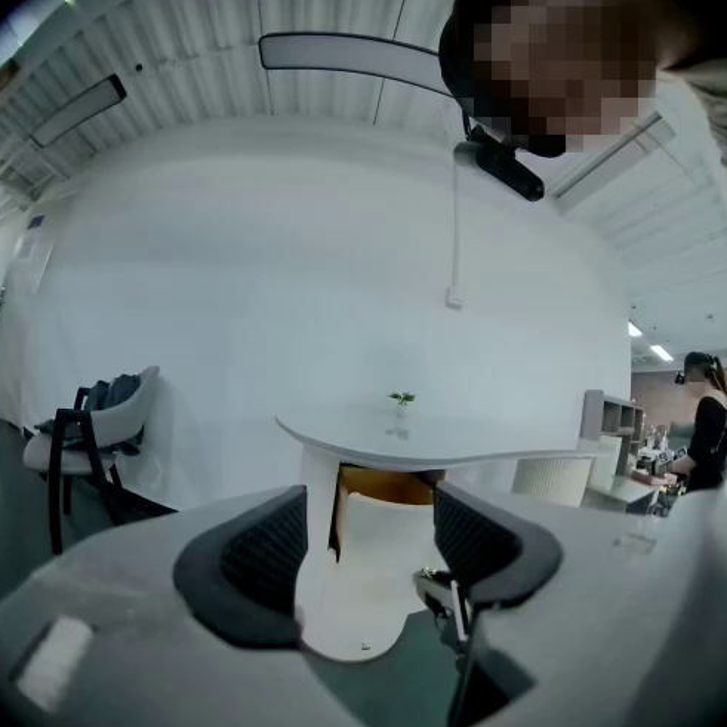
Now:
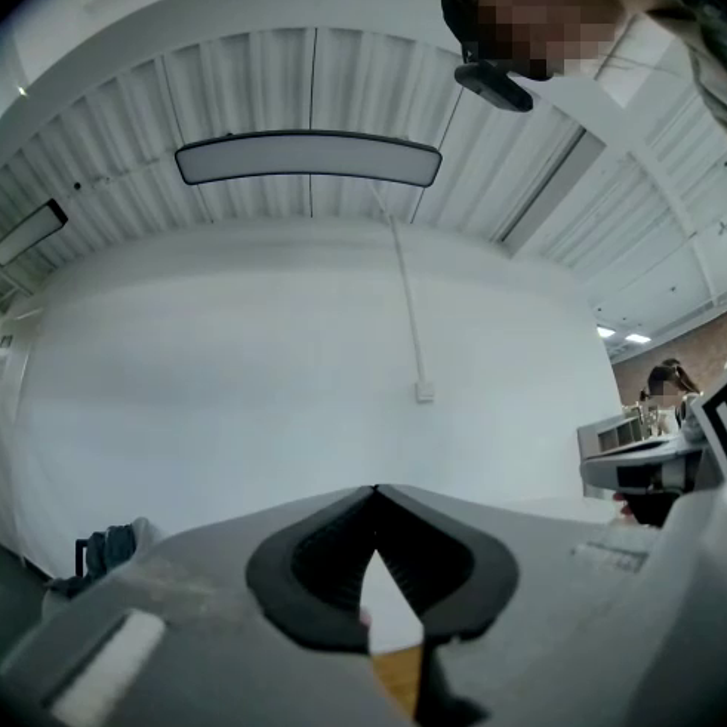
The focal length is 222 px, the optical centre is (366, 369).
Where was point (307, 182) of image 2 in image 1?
[378, 89]
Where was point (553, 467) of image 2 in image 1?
[554, 416]
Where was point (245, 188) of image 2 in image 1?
[313, 86]
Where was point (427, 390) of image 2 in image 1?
[458, 295]
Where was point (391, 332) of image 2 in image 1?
[434, 238]
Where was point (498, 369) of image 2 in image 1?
[526, 304]
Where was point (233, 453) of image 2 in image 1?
[260, 313]
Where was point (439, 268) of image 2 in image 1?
[490, 199]
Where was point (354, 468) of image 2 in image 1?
[373, 348]
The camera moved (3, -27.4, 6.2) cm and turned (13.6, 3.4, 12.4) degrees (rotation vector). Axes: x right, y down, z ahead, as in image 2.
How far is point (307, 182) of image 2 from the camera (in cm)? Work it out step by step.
Match in image 1: (378, 89)
Lens distortion: too large to triangulate
Depth by eye ≈ 107.5 cm
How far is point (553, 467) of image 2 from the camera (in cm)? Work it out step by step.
Match in image 1: (554, 416)
Lens distortion: too large to triangulate
Depth by eye ≈ 101.2 cm
